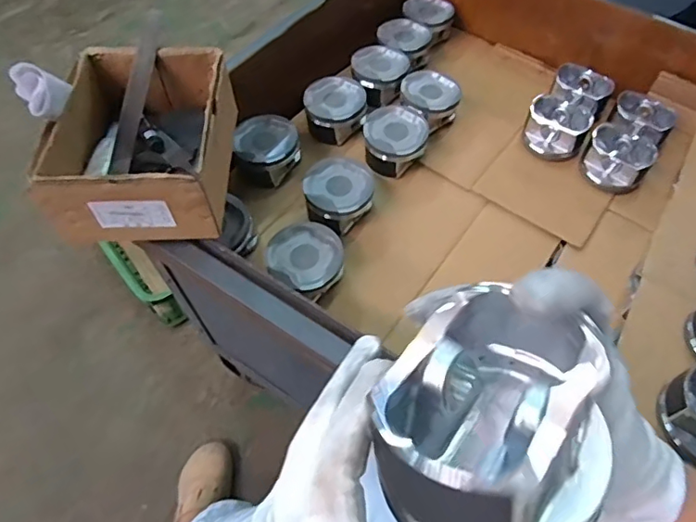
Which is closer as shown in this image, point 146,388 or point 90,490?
point 90,490

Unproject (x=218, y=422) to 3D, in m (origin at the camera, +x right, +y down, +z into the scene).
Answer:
(-0.260, 0.329, 1.139)

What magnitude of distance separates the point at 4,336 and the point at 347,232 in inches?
34.16

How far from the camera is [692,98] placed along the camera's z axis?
2.569ft

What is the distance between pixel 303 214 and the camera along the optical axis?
2.416ft

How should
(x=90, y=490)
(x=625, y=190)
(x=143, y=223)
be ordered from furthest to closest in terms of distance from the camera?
(x=90, y=490) > (x=625, y=190) > (x=143, y=223)

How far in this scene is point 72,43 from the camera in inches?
66.62

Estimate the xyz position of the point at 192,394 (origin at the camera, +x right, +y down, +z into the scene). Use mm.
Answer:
(-312, 269, 1133)

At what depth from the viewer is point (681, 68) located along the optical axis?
2.592 feet

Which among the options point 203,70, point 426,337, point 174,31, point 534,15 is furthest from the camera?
point 174,31

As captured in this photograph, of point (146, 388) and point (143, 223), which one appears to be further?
point (146, 388)

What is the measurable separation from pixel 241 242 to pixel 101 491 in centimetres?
64.7

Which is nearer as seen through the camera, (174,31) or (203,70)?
(203,70)

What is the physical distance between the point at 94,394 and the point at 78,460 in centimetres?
14.4

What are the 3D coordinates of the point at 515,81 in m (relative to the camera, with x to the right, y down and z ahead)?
(0.298, -0.317, 0.893)

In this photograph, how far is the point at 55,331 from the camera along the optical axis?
117.0cm

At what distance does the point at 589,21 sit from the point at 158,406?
41.80 inches

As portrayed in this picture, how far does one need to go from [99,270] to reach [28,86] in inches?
30.59

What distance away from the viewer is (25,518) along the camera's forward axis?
973mm

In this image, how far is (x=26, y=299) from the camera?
3.872ft

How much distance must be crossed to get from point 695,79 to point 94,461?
1.24m

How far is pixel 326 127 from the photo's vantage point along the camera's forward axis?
77.6 cm

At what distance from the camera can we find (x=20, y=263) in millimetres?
1180
